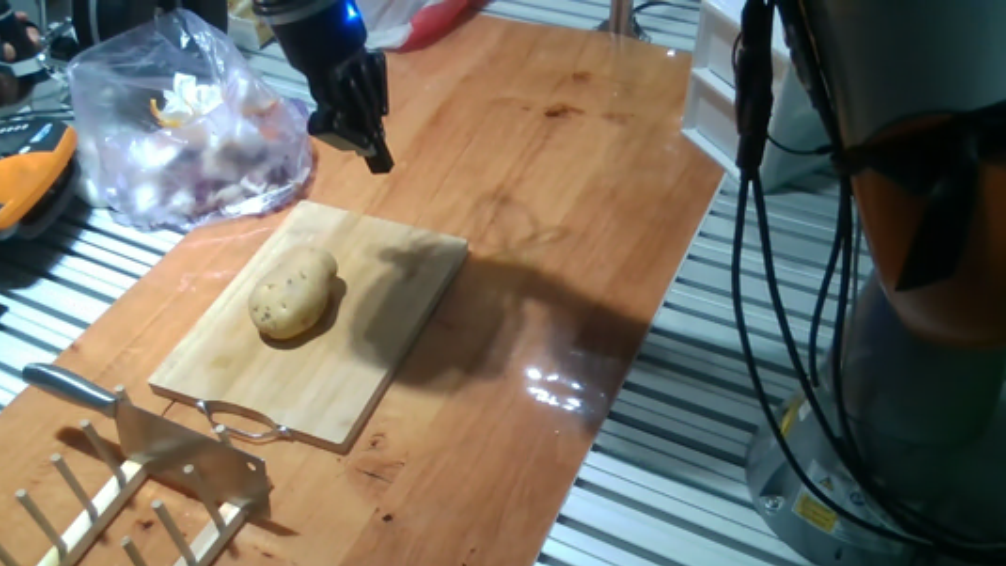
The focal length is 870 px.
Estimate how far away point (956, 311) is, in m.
0.499
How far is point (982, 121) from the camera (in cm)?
46.3
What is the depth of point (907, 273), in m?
0.508
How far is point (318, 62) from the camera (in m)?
0.732
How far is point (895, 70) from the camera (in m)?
0.477
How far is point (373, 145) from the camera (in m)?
0.816
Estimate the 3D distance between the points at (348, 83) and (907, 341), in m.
0.498
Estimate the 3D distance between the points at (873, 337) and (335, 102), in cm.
48.8
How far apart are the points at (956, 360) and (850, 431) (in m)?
0.171
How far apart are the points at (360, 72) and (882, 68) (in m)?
0.457
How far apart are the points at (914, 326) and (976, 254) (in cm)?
5.9
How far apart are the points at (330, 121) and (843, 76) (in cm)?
42.2
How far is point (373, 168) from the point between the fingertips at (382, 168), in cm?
1.9
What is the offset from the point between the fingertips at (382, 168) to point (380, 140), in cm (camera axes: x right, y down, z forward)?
0.1, -2.3, -2.0
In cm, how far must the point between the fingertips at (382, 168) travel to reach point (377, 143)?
3.6
